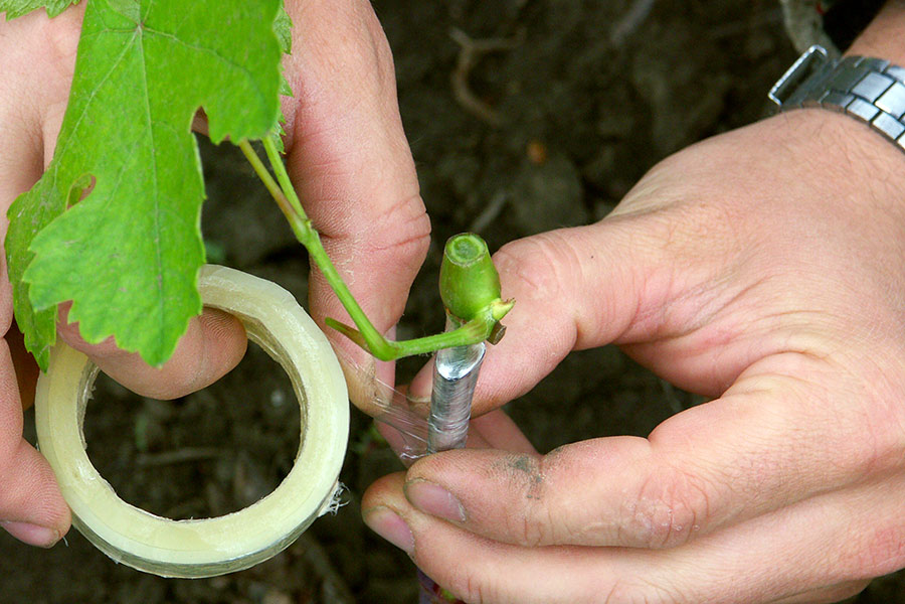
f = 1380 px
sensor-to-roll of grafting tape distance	0.295 m
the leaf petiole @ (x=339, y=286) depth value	0.251 m
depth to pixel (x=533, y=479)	0.314 m
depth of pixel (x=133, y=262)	0.254 m
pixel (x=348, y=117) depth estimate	0.318 m
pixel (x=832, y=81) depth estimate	0.388 m
